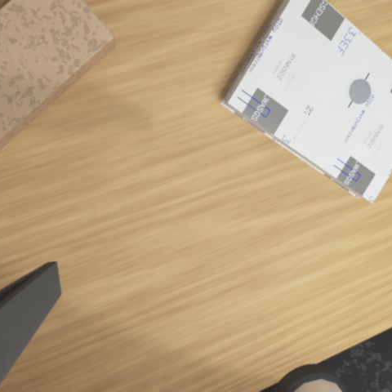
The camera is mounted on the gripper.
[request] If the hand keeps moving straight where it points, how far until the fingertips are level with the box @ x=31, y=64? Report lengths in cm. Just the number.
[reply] 18.4
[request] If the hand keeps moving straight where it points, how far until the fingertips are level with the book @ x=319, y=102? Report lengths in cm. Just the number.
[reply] 26.1
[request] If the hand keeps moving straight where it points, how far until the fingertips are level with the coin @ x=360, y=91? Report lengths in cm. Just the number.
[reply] 27.0
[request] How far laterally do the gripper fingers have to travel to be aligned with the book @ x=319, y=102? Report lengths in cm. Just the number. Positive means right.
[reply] +8.1
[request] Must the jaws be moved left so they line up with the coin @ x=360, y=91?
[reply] Nope
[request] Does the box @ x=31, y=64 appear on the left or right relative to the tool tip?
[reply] left
